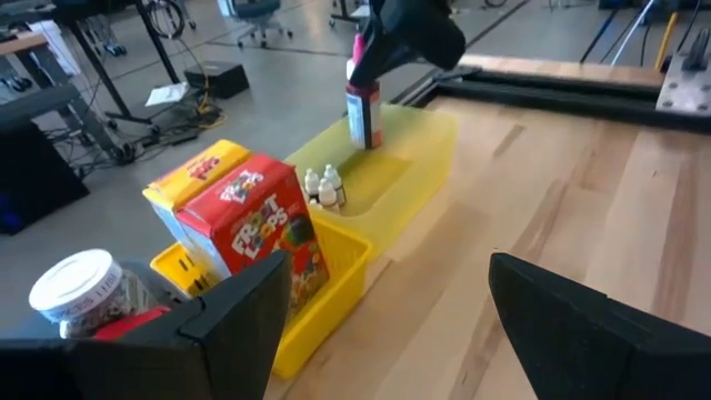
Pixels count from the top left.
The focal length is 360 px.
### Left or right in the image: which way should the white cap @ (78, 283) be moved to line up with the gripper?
right

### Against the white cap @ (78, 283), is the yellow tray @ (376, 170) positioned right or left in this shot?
right

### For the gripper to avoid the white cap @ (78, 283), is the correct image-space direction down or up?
up

